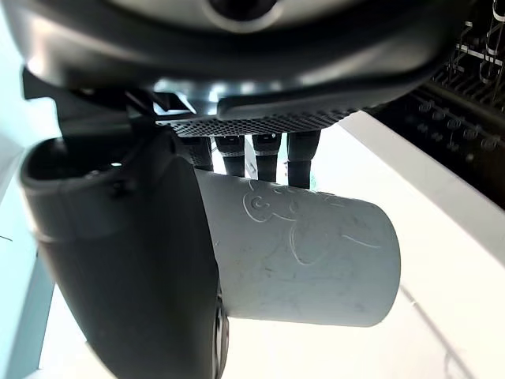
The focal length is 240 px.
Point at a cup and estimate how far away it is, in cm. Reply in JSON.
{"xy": [308, 260], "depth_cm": 9.2}
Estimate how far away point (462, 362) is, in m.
0.558
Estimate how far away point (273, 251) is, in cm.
9.0
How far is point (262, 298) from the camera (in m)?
0.090
